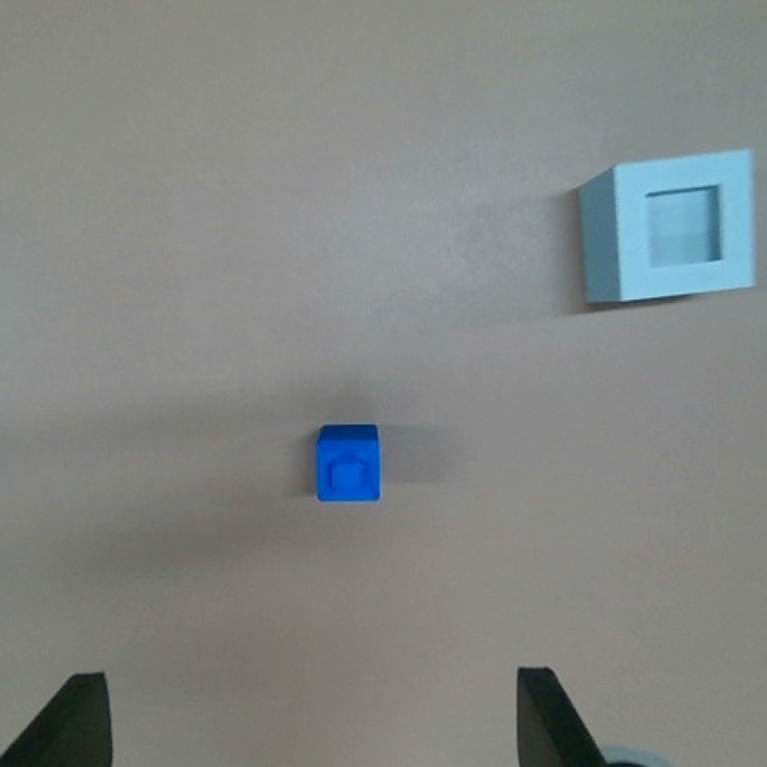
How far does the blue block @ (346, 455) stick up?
0.076 metres
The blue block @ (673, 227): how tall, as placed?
0.080 metres
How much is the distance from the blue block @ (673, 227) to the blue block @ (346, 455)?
0.277 metres
